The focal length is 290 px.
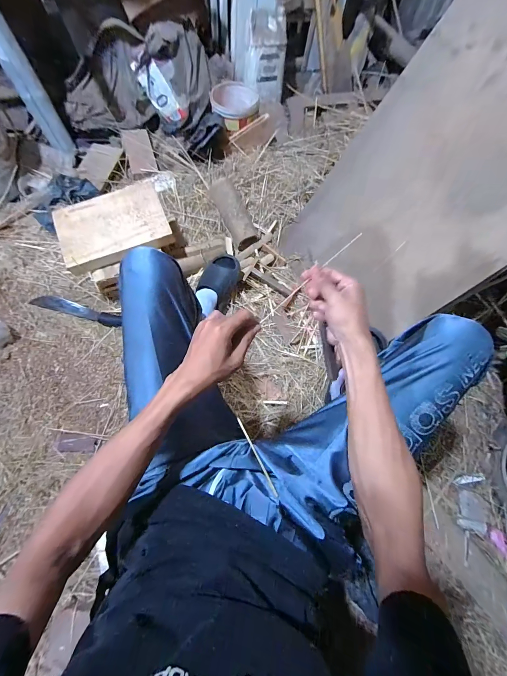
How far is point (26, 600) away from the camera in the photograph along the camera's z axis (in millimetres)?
265

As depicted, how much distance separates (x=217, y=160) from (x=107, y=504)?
1092 millimetres

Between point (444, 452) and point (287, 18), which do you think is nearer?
point (444, 452)

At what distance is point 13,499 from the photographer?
0.697m

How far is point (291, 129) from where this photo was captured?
1.163m

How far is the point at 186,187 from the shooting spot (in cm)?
102.8

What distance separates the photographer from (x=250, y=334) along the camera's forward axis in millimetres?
391

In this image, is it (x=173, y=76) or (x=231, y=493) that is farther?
(x=173, y=76)

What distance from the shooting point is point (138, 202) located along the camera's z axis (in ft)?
2.651

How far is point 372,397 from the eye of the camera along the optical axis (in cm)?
36.9

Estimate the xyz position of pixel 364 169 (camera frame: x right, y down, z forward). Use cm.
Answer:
(28.1, -42.6, 74.4)

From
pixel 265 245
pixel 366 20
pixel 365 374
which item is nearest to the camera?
pixel 365 374

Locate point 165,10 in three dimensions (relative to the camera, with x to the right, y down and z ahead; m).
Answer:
(-0.340, -1.263, 1.131)

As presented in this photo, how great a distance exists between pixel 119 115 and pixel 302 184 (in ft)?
2.407

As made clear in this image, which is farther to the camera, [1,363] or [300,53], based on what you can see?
[300,53]

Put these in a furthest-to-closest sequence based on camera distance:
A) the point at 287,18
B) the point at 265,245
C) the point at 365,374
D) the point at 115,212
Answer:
the point at 287,18 > the point at 265,245 > the point at 115,212 > the point at 365,374

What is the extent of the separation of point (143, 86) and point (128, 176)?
33.0 cm

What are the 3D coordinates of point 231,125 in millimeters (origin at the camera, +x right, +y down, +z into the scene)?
(-79, -755, 1044)

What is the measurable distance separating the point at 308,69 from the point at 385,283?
1.165 metres

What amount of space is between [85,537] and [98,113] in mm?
1331

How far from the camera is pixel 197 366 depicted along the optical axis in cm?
36.2

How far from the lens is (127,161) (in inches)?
42.42

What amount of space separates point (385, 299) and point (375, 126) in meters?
0.413
